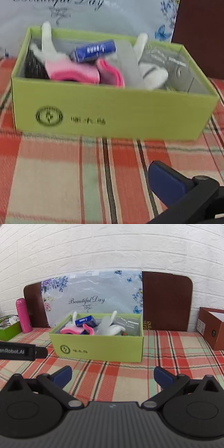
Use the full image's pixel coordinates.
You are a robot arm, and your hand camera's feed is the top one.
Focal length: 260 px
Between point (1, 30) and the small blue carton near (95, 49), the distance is 253 millimetres.
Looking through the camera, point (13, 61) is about 470 millimetres away.
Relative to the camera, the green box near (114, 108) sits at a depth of 319 millimetres.
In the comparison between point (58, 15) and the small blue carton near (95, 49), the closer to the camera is the small blue carton near (95, 49).
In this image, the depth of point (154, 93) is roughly 311 millimetres.
